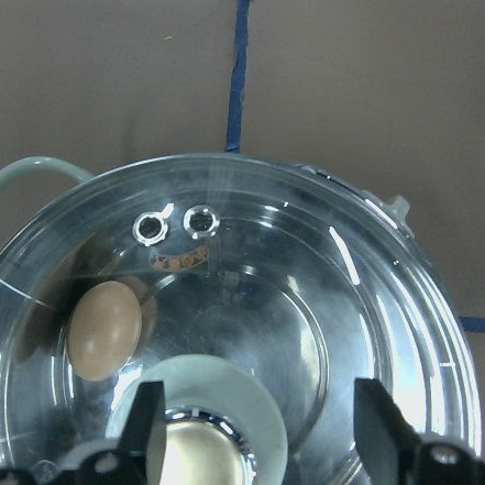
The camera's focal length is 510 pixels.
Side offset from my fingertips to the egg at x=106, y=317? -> Left by 7.7 cm
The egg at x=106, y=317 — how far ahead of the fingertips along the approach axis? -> Approx. 13.2 cm
